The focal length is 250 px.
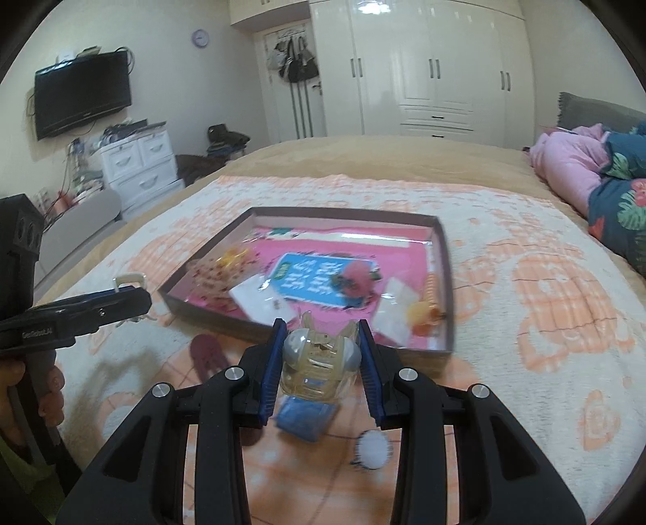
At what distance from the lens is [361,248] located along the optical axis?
331 mm

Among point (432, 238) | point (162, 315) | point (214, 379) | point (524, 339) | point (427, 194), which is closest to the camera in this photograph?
point (214, 379)

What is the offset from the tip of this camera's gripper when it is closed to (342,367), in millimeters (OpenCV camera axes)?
(8, 5, -34)

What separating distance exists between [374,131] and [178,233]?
2409 millimetres

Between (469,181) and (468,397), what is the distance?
0.684 meters

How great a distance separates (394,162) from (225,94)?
7.987 ft

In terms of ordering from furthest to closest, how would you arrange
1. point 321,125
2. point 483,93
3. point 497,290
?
point 321,125 → point 483,93 → point 497,290

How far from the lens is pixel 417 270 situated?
28.3 centimetres

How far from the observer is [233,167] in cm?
93.2

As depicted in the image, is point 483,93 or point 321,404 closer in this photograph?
point 321,404

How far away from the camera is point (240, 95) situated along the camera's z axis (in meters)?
2.339

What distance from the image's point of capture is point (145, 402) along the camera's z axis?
54mm

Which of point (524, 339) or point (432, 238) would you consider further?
point (432, 238)

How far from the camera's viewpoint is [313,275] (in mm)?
292

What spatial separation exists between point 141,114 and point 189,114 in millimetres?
563

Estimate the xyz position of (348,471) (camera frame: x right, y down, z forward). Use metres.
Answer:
(0.018, 0.133, 0.119)

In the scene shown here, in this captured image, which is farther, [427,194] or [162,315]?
[427,194]

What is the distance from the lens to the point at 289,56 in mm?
2281

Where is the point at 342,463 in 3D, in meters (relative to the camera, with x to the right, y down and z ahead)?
(0.014, 0.130, 0.125)

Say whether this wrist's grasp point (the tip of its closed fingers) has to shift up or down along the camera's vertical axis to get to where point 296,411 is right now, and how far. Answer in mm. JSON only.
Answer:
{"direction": "down", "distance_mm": 59}

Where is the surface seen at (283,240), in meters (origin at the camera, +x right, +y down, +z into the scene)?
(-0.056, -0.039, 0.373)

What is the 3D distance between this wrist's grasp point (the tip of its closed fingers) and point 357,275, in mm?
121

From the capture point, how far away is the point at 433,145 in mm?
1060

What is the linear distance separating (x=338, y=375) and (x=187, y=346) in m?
0.192

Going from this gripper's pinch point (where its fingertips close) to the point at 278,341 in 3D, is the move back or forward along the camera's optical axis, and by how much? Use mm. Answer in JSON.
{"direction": "back", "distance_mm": 31}

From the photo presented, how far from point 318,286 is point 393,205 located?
24.1cm

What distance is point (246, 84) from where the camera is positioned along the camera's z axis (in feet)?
7.848
